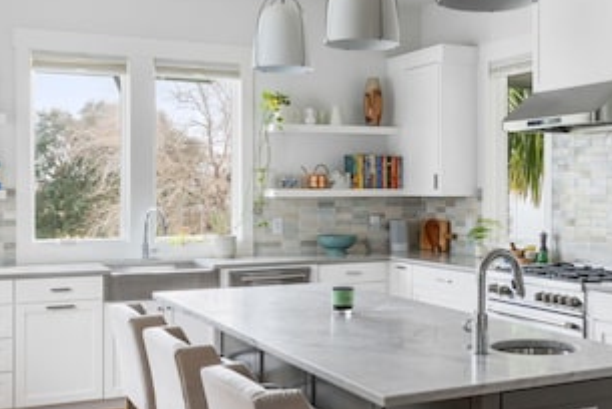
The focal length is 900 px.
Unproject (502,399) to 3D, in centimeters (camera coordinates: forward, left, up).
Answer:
(222, -49, -49)

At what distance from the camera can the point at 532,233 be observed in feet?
18.6

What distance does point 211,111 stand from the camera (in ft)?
20.9

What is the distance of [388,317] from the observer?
3297 mm

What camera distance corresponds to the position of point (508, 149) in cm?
593

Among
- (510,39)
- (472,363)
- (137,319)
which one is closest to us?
(472,363)

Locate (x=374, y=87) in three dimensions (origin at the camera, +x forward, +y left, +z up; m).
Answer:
(6.63, -0.51, 0.87)

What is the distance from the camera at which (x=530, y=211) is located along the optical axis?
5.71 metres

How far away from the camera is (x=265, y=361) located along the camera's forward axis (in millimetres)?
3648

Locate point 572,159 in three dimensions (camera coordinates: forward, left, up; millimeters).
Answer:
(5146, -1568, 266)

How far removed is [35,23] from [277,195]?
1.87m

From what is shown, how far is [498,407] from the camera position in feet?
7.27

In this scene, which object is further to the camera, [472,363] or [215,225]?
[215,225]

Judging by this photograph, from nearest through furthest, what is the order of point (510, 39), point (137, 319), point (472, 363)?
1. point (472, 363)
2. point (137, 319)
3. point (510, 39)

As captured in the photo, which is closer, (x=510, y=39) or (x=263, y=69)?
(x=263, y=69)

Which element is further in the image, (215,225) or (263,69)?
(215,225)

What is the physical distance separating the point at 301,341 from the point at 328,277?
3.20 metres

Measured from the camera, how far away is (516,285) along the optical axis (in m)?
2.53

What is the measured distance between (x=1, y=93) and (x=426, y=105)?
2.74 metres

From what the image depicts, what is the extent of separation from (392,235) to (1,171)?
2.64 m

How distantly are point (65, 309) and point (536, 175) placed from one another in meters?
2.98

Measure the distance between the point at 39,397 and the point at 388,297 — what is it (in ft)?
8.24

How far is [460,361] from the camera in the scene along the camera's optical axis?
2456mm
